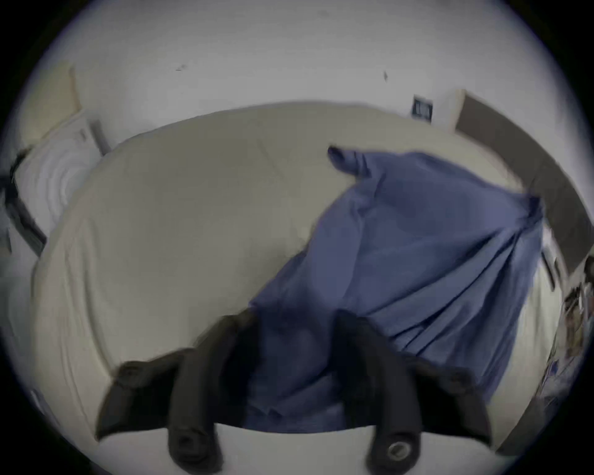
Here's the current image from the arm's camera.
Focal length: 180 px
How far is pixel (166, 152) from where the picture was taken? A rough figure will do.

29 cm from the camera.

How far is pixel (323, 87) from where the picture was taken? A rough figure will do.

61 cm from the camera.

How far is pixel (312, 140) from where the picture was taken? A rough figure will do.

29 cm from the camera.

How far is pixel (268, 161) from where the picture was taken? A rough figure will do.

24 cm from the camera.

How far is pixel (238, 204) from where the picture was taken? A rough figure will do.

18 cm from the camera.

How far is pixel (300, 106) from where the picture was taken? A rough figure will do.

53 cm from the camera.

